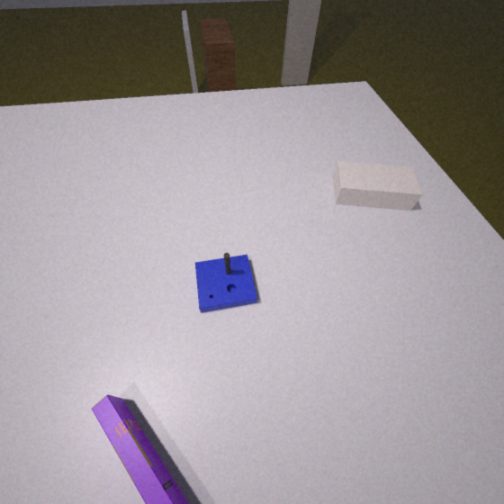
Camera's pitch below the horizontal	56°
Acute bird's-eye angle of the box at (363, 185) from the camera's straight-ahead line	85°
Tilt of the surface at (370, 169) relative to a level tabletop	0°
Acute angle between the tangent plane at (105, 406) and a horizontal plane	0°
